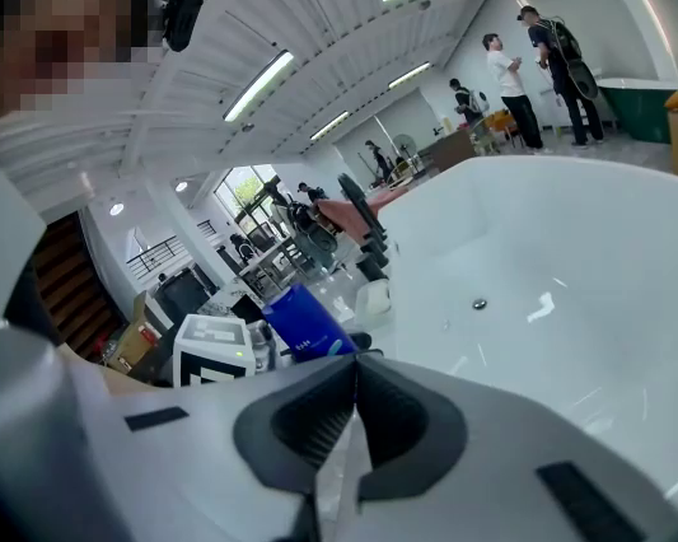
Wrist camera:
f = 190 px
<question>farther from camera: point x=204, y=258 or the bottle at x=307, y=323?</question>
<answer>Point x=204, y=258.</answer>
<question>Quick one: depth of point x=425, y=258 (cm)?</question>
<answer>About 130.2 cm.</answer>
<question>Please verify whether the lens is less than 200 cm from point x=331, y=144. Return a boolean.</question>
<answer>False</answer>
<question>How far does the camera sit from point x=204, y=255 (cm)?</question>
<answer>About 221.8 cm.</answer>
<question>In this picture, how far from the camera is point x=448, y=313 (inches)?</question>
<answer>About 32.1 in.</answer>
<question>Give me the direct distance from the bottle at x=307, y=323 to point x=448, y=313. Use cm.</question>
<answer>About 84.7 cm.</answer>
